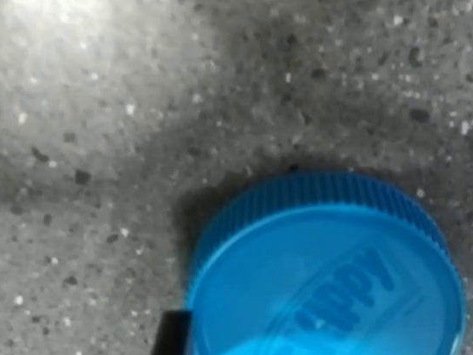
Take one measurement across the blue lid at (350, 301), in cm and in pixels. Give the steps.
Physical size ≈ 6.8 cm
Edges: (187, 301), (464, 301)
Size in pixels = 464 − 187 = 277 px
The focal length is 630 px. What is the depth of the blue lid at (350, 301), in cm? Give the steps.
Depth = focal length × physical size ÷ size in pixels = 630 × 6.8 ÷ 277 = 15.5 cm
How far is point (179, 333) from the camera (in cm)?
14.1
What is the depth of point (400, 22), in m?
0.140
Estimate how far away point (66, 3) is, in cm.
13.9
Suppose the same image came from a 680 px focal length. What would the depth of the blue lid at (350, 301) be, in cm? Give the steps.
Depth = focal length × physical size ÷ size in pixels = 680 × 6.8 ÷ 277 = 16.7 cm
